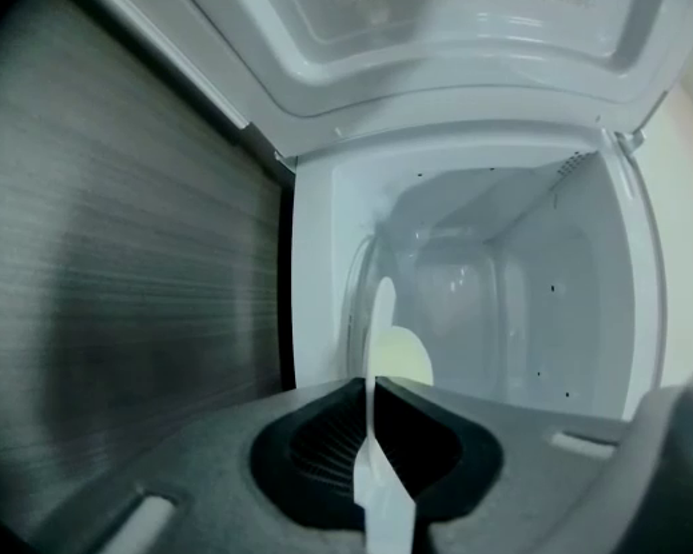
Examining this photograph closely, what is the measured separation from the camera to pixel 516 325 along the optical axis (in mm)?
228

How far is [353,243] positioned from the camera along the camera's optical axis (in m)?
0.14

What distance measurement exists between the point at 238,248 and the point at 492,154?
0.16m

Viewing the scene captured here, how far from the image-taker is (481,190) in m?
0.16

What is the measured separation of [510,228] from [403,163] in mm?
211

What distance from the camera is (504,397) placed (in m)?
0.23

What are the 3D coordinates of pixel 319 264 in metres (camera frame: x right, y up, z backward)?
(-0.016, 0.007, -0.119)

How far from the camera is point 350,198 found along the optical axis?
5.43 inches

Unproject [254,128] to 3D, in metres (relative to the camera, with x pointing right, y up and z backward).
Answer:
(-0.055, 0.085, -0.098)

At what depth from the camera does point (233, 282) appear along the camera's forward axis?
0.10 m

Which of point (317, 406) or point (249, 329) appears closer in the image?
point (317, 406)

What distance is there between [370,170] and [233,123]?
0.09 m

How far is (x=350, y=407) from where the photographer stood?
0.09 meters

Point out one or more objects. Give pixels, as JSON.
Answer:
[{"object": "white dish", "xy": [385, 513]}]

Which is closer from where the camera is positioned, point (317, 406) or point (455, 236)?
point (317, 406)

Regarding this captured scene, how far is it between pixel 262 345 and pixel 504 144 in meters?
0.19

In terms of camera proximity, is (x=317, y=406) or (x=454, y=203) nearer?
(x=317, y=406)

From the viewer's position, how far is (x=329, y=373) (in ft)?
0.36
